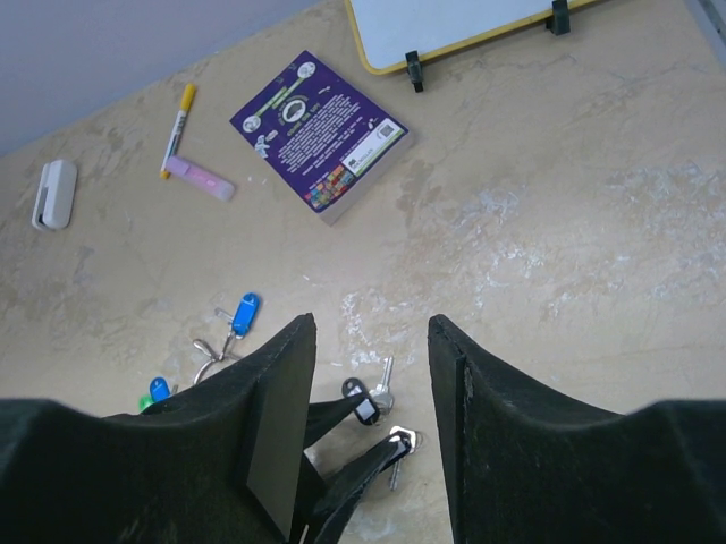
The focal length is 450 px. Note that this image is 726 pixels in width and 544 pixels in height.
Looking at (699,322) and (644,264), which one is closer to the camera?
(699,322)

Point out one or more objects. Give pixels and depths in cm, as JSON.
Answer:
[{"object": "black-tag key", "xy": [363, 404], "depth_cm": 41.2}]

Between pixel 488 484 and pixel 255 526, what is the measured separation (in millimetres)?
43

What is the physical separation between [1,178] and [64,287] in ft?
0.959

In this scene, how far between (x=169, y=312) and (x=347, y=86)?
0.335m

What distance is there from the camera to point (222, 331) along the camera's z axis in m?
0.493

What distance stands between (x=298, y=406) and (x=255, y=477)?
4.2 cm

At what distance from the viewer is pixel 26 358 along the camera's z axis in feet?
1.942

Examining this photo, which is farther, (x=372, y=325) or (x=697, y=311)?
(x=372, y=325)

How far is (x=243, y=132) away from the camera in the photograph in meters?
0.534

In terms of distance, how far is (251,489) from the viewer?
7.4 cm

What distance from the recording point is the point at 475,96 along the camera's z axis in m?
0.463

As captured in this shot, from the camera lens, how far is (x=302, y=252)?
48.5cm

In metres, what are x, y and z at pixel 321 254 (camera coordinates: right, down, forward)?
(-0.052, -0.025, 0.476)

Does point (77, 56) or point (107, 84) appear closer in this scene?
point (77, 56)

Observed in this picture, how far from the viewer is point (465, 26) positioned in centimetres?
45.0

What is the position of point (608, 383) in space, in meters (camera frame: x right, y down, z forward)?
(0.189, 0.084, 0.351)

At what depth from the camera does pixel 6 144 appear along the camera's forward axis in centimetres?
73.8
